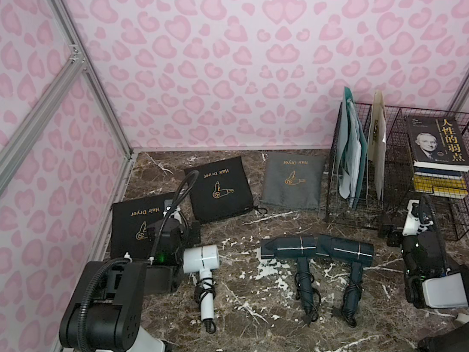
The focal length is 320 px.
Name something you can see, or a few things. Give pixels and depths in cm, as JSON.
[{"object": "yellow striped book", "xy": [448, 182], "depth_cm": 97.2}, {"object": "black portrait book", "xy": [435, 142], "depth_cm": 93.5}, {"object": "green file folder", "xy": [352, 172], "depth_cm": 92.1}, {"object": "black wire file rack", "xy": [430, 170], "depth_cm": 88.8}, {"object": "grey hair dryer pouch", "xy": [290, 180], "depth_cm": 113.5}, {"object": "dark green hair dryer", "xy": [360, 252], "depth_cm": 89.3}]
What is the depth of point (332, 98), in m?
1.102
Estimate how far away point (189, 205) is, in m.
1.077
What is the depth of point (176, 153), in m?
1.239
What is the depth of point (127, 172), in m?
1.200
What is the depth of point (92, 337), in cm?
44.8
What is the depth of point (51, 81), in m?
0.851
